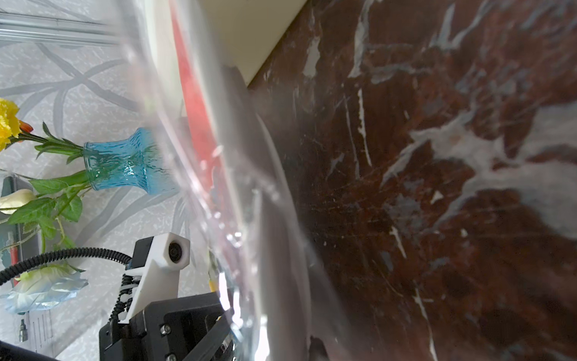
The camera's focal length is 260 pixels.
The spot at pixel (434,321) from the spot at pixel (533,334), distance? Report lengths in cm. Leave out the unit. 3.1
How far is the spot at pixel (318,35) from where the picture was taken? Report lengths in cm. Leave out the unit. 14.1
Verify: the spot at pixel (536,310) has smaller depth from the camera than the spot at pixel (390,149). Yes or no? yes
